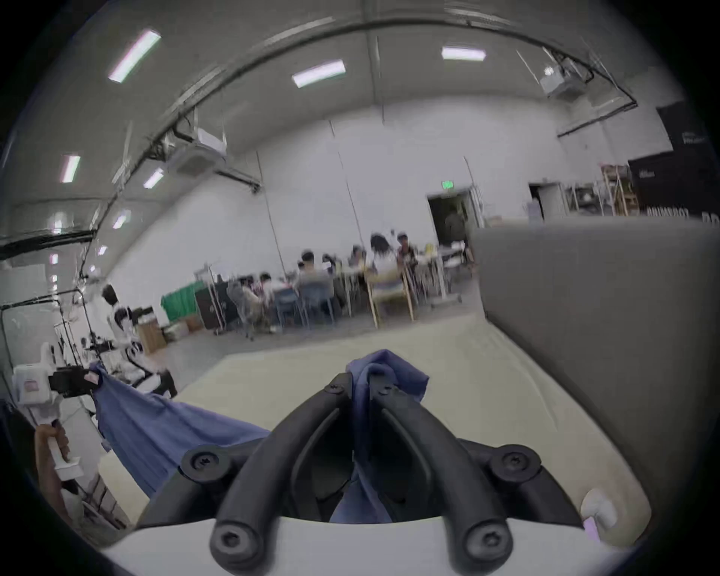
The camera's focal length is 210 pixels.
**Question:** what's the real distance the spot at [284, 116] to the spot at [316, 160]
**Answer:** 1752 millimeters

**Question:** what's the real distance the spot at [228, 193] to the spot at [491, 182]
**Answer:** 8606 millimeters

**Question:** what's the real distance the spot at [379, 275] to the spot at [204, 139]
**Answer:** 3524 millimeters

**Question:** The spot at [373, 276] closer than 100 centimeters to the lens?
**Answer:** no

